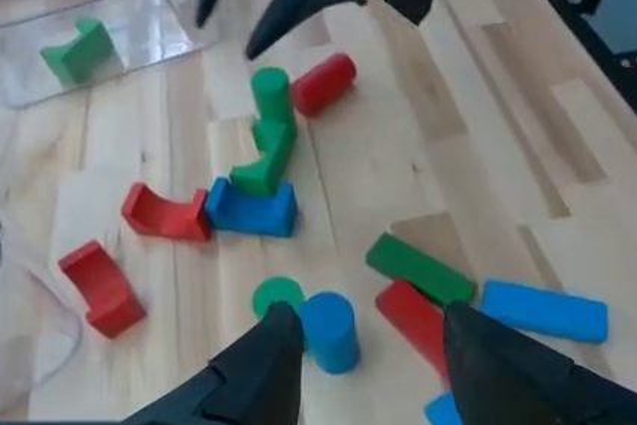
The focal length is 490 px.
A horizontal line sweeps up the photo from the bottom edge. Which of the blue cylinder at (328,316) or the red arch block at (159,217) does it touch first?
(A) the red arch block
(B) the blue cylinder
B

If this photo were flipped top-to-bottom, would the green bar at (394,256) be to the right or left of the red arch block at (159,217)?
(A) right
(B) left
A

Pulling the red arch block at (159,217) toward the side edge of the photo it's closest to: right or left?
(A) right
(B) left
B

